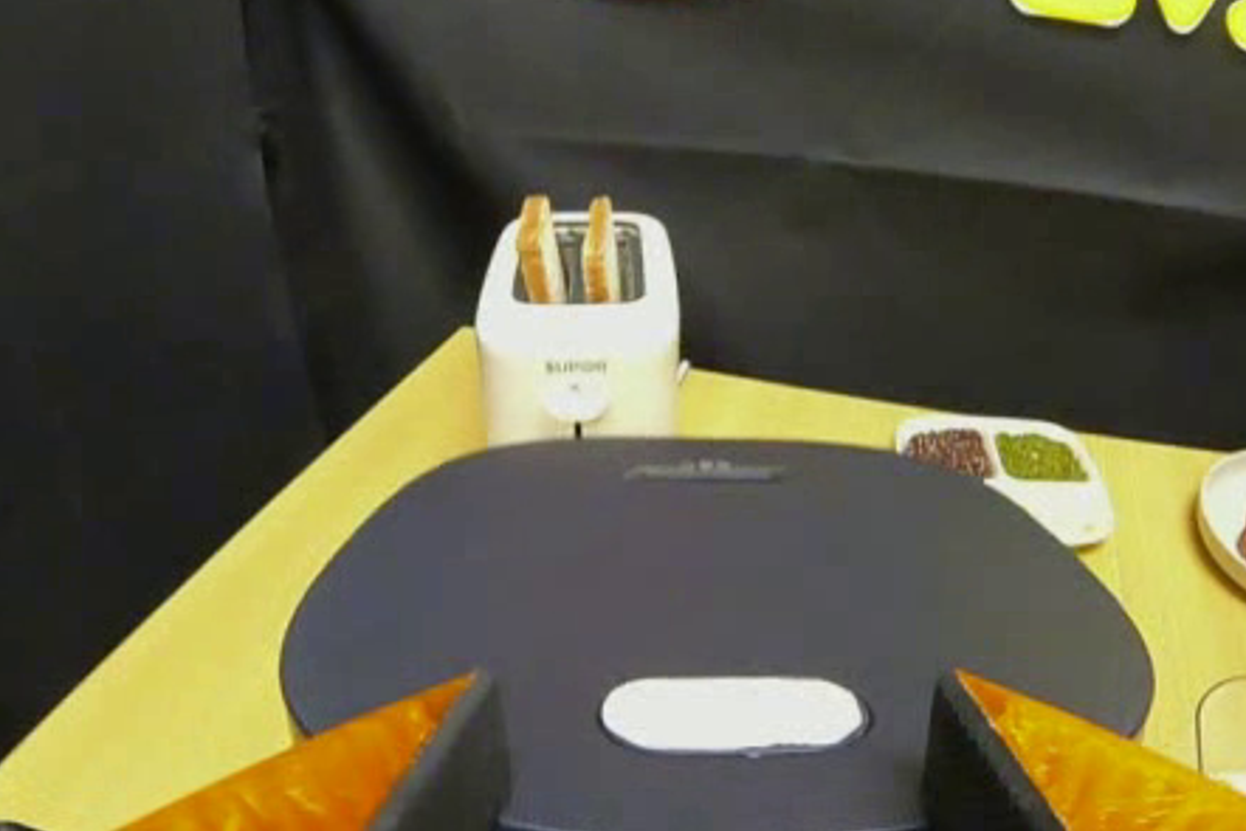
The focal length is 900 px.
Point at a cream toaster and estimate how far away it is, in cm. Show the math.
Pixel: (579, 333)
Edges: (474, 322), (679, 311)
Apparent size = √((679 - 474)² + (322 - 311)²) = 205 px
Real size ≈ 11.2 cm
Distance = focal length × real size / apparent size = 900 × 11.2 / 205 = 49.2 cm
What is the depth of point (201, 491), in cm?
79.8
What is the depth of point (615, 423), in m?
0.49
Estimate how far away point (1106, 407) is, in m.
0.78
